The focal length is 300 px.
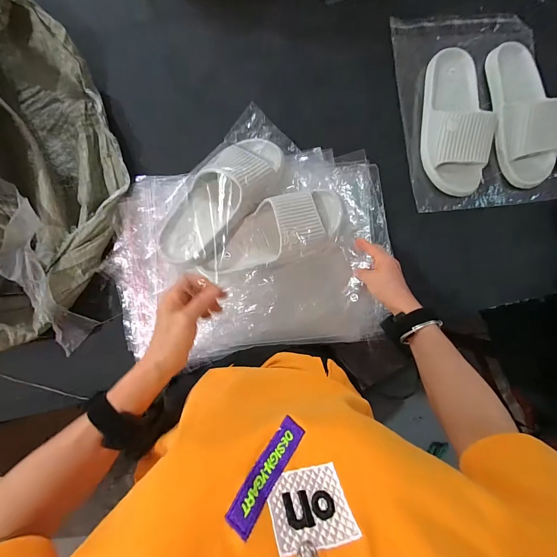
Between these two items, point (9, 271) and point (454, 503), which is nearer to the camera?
point (454, 503)

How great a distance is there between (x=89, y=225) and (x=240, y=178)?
0.848ft

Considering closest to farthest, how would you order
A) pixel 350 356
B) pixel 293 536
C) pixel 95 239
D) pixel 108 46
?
1. pixel 293 536
2. pixel 95 239
3. pixel 108 46
4. pixel 350 356

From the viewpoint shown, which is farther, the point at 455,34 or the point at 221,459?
the point at 455,34

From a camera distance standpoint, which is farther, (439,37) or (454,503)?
(439,37)

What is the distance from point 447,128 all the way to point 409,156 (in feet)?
0.238

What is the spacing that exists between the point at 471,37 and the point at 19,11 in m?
0.825

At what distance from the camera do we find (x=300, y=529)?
15.3cm

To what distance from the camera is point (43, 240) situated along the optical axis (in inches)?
19.05

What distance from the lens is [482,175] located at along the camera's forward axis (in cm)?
57.5

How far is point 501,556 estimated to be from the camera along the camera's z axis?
0.141m

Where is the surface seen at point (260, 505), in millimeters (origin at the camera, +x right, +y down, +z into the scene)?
(-9, 119, 157)

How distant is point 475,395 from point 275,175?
41.4cm

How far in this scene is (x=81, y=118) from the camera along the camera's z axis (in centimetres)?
52.6

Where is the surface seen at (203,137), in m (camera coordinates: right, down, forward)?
(-0.135, -0.254, 0.541)

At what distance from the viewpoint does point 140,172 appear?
517mm

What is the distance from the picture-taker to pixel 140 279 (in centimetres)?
51.1

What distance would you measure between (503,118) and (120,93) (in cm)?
72.8

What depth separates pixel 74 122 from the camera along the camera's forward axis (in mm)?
525

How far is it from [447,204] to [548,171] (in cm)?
21.6

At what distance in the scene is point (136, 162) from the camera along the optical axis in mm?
519

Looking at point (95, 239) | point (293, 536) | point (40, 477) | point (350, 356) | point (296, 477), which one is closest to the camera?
point (293, 536)

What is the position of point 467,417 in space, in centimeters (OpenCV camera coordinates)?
(20.9, 15.4, 33.3)
